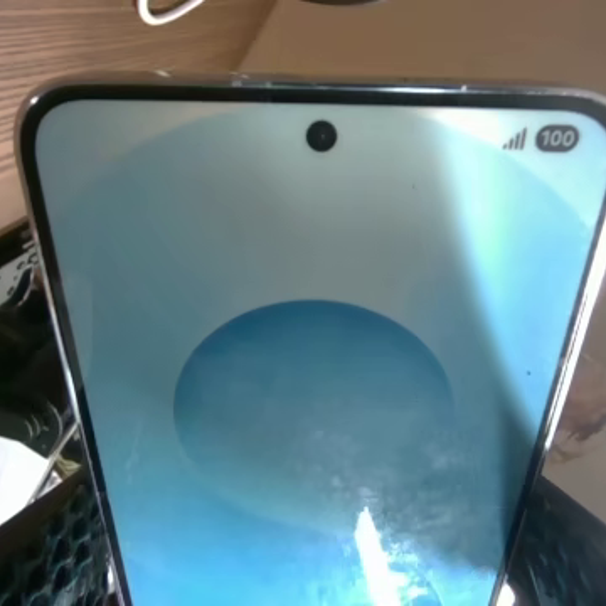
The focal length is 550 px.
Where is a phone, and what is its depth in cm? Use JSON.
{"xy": [327, 244], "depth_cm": 6.7}
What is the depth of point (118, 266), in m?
0.069
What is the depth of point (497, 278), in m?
0.069
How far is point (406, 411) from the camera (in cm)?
7.8
